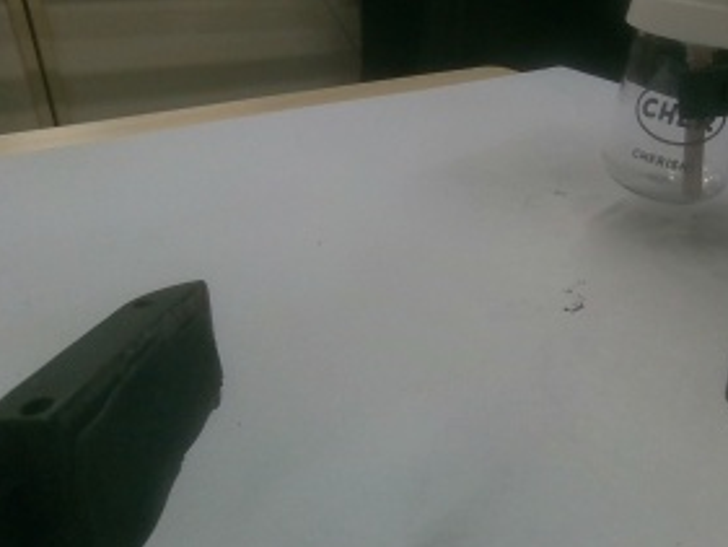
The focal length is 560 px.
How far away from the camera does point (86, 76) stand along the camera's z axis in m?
1.442

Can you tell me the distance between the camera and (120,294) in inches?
10.04

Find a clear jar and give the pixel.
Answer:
(674, 138)

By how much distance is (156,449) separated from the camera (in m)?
0.076

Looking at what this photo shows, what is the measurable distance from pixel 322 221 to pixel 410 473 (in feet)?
0.561

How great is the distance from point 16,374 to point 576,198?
31.4 cm

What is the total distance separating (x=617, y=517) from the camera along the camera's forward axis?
167 millimetres

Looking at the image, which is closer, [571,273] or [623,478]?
[623,478]

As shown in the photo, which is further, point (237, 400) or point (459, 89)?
point (459, 89)

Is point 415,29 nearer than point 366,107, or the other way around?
point 366,107

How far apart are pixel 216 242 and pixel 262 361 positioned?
96 mm

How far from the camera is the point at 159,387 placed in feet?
0.253

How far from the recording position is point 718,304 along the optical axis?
26.5 cm

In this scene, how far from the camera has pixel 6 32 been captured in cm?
129.5

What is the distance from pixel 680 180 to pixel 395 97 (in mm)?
291

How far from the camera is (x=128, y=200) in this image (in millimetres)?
326

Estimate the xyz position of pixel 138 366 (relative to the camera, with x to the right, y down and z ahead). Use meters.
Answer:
(-0.028, 0.012, 0.073)

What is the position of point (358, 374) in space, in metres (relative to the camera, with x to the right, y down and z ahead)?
(-0.001, 0.038, 0.214)
